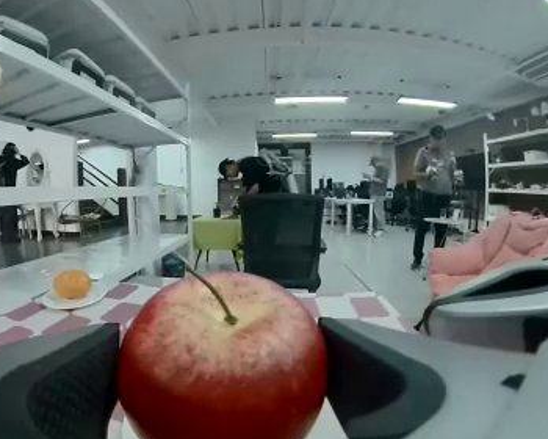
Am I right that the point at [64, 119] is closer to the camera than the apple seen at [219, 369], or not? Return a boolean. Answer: False
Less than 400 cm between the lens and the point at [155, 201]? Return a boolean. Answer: True
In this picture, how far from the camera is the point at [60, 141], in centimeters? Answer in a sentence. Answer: The depth of the point at [60, 141] is 255.9 cm.
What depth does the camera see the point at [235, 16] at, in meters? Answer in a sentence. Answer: The range from the camera to the point at [235, 16] is 2.069 m.
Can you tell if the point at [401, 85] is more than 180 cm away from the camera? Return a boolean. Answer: True
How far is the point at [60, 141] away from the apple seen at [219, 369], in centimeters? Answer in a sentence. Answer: Measured in 3D, the distance from the point at [60, 141] to the apple seen at [219, 369] is 421.1 cm.
